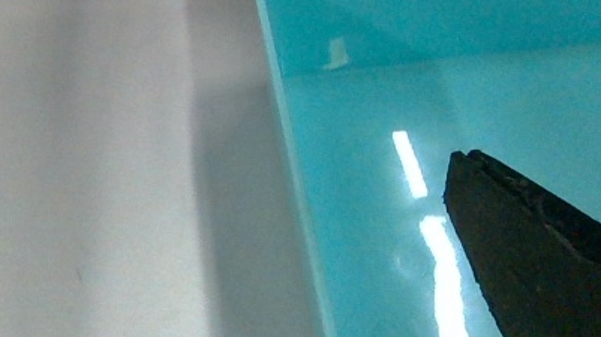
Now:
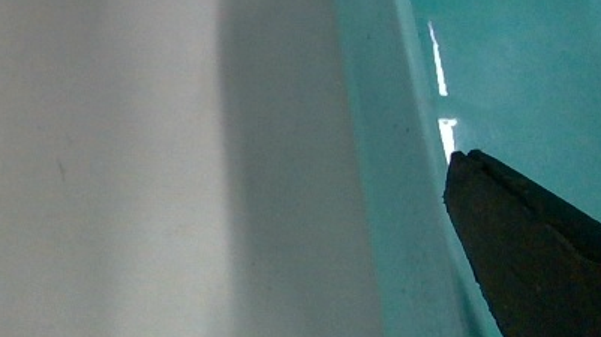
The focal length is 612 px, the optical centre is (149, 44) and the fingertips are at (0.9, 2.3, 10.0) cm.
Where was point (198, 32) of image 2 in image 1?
[177, 158]
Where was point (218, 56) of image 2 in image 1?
[193, 176]
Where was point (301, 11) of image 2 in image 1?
[256, 139]
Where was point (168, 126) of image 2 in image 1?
[157, 233]
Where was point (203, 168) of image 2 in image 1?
[186, 265]
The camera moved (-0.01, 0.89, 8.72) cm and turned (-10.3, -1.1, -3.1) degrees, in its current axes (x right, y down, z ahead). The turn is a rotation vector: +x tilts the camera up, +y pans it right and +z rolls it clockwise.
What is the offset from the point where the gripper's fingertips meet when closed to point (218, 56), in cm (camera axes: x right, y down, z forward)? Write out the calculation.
Match in image 1: (193, 176)
Lens distortion: small, but the point shifts too little to triangulate reliably
Depth ≈ 25.4 cm
Right of the camera = (x - centre x) × depth / focal length = (218 - 149) × 25.4 / 612 = 2.9 cm
Down from the camera = (y - centre y) × depth / focal length = (56 - 44) × 25.4 / 612 = 0.5 cm
Offset = (right, down, depth) - fingertips = (2.9, 0.5, 25.4) - (0.9, 2.3, 10.0) = (2.0, -1.8, 15.4) cm
Between the fingers? no
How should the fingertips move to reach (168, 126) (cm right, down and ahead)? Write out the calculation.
Match in image 1: (157, 233)
Lens distortion: small
With the camera's turn undone = (157, 233) rotated by (10.3, 1.1, 3.1) degrees = (161, 118)
Parallax in y = 118 - 126 = -8 px, too small to triangulate
Depth ≈ 24.1 cm
Right of the camera = (x - centre x) × depth / focal length = (168 - 149) × 24.1 / 612 = 0.7 cm
Down from the camera = (y - centre y) × depth / focal length = (126 - 44) × 24.1 / 612 = 3.2 cm
Offset = (right, down, depth) - fingertips = (0.7, 3.2, 24.1) - (0.9, 2.3, 10.0) = (-0.2, 0.9, 14.1) cm
Between the fingers? no
